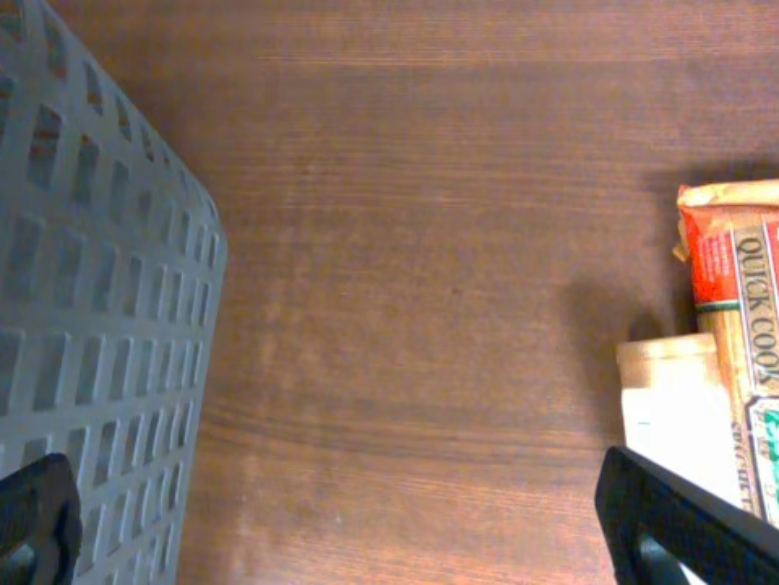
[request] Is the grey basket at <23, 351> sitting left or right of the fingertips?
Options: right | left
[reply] left
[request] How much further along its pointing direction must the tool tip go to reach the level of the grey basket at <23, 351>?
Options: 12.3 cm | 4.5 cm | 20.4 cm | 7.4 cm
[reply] 7.4 cm
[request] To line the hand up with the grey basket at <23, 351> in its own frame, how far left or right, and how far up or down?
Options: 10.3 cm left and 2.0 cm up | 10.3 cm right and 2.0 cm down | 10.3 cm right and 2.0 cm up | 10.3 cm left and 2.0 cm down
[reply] 10.3 cm left and 2.0 cm down
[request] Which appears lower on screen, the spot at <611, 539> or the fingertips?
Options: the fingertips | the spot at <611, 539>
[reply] the spot at <611, 539>
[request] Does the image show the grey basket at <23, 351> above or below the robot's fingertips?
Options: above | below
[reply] above
